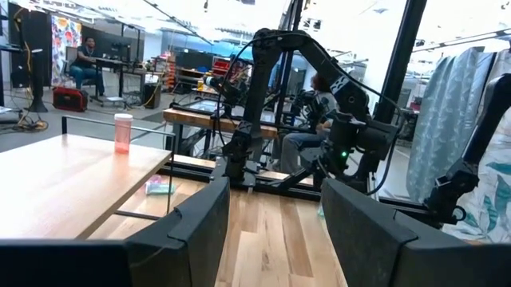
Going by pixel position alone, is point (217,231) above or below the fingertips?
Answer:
Below.
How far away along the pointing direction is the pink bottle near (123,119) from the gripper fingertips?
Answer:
29.5 centimetres.
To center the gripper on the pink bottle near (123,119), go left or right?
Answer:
Left.
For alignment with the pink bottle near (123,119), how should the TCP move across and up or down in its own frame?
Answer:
22.0 centimetres to the left and 4.3 centimetres down.
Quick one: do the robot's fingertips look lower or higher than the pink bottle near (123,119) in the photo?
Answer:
Lower.
